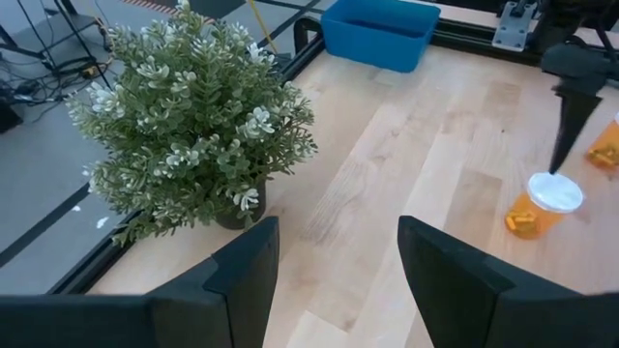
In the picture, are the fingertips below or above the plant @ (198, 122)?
Below.
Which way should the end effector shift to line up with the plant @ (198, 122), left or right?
left
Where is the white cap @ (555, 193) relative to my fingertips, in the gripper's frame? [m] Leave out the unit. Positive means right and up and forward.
+0.219, -0.059, +0.173
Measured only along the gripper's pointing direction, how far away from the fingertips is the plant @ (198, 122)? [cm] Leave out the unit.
11.8
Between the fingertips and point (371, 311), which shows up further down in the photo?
Point (371, 311).
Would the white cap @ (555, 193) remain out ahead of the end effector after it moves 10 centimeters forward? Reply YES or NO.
YES.
